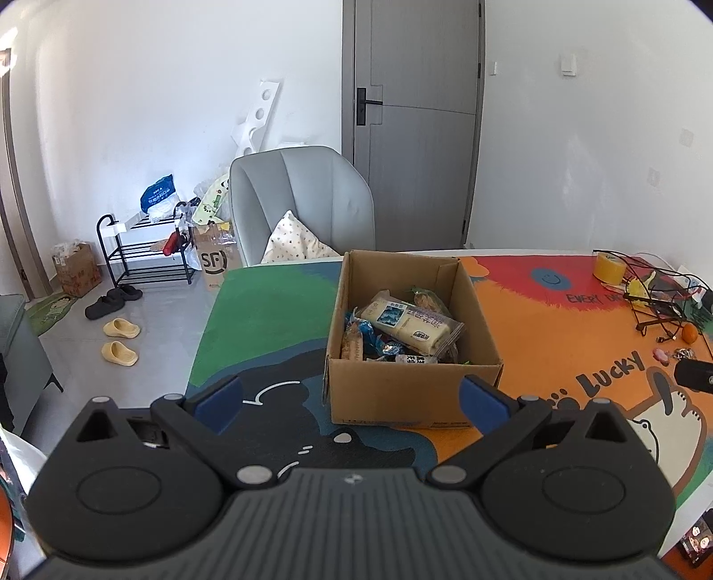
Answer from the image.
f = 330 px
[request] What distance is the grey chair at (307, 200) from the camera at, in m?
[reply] 0.987 m
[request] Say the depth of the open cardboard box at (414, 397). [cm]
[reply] 28.1 cm
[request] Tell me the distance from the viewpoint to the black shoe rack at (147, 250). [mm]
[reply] 1906 mm
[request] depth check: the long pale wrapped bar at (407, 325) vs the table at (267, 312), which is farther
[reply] The table
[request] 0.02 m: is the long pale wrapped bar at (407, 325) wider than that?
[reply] Yes
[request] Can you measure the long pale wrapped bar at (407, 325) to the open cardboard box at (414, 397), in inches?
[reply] 4.1 in
